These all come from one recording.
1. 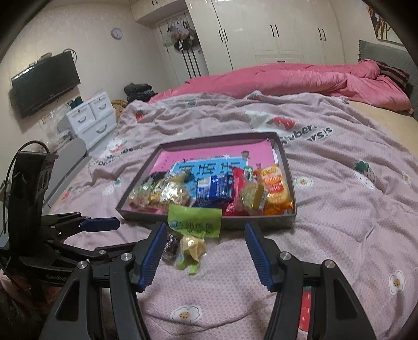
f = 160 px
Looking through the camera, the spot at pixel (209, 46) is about 1857mm away.
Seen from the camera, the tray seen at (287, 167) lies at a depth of 242mm.
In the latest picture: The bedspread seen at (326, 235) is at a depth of 152mm.
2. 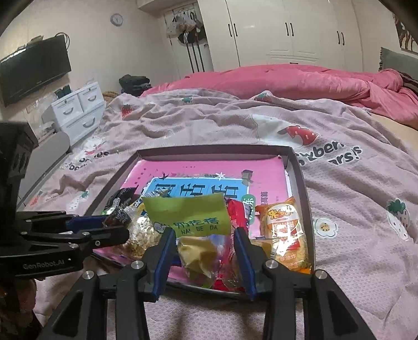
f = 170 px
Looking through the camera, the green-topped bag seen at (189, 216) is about 122mm away.
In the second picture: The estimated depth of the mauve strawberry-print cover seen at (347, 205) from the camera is 175mm.
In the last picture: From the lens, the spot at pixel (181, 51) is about 2688mm away.
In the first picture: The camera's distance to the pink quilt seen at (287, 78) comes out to 570mm.
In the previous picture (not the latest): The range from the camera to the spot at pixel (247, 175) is 273mm.
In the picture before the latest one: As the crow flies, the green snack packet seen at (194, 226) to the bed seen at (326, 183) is 236mm.
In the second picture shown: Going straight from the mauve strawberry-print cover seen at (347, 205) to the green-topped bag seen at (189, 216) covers 214mm.
